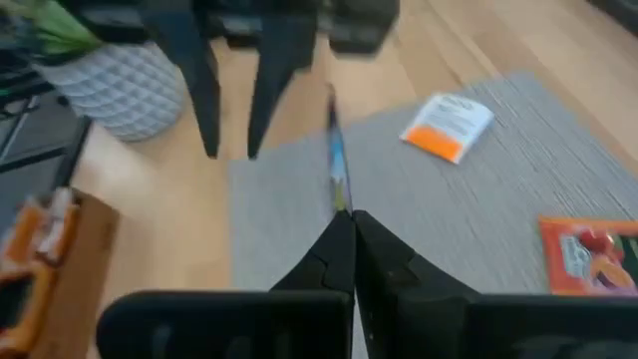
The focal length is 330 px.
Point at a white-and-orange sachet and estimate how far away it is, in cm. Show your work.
Position in the image: (449, 124)
Endpoints: (421, 106), (472, 145)
Span in pixels = sqrt((472 - 421)^2 + (145 - 106)^2) = 64 px
Real span: about 7.2 cm
Distance = focal length * real span / span in pixels = 330 * 7.2 / 64 = 37.1 cm
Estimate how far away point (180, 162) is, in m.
0.408
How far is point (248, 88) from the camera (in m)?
0.461
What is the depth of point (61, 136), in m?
2.024
